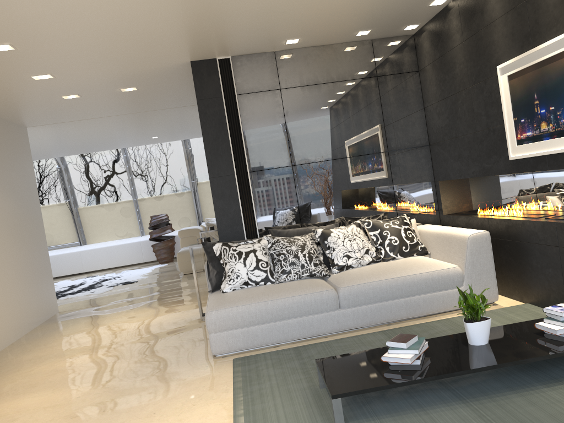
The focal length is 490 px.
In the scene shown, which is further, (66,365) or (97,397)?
(66,365)

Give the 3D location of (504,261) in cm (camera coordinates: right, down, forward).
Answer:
(208, 47, 456)

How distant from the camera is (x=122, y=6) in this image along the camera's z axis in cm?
374

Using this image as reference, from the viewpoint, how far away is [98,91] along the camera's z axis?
6.09 metres

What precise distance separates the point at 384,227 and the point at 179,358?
2401 mm

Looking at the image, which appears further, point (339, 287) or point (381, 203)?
point (381, 203)

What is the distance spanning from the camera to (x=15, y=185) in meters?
6.78

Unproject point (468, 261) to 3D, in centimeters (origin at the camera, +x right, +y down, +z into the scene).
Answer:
(167, 45, 437)

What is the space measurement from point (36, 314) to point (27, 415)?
11.9 ft

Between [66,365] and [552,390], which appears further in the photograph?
[66,365]

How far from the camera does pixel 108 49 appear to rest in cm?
463

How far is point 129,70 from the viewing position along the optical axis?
17.7 feet

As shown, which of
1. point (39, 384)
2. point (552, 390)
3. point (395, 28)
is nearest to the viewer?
point (552, 390)

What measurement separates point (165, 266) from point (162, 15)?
8225mm

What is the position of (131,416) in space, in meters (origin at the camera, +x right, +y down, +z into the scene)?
(-0.99, 1.35, 3.23)

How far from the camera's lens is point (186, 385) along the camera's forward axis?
3.64 metres

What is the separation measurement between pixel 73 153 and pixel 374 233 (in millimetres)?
8336

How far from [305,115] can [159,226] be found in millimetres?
8016

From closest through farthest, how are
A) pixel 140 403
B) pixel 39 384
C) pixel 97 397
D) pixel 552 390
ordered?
pixel 552 390, pixel 140 403, pixel 97 397, pixel 39 384

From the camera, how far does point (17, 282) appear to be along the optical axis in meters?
6.37

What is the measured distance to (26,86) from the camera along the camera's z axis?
5392 millimetres

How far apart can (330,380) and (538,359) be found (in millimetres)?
1161

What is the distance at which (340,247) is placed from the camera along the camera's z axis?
487cm
